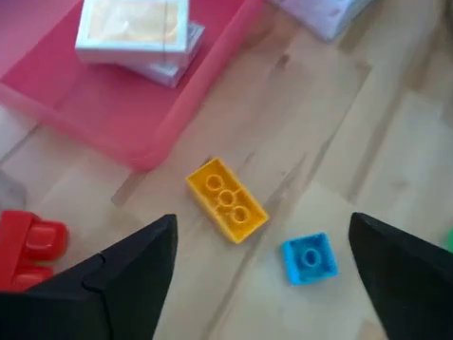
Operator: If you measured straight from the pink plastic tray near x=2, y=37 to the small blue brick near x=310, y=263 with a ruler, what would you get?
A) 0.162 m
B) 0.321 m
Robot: B) 0.321 m
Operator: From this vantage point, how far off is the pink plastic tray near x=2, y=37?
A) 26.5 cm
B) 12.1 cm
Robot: A) 26.5 cm
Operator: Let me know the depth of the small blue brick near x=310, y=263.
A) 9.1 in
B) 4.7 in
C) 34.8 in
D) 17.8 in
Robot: A) 9.1 in
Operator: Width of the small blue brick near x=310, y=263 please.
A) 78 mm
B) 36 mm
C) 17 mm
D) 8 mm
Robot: B) 36 mm
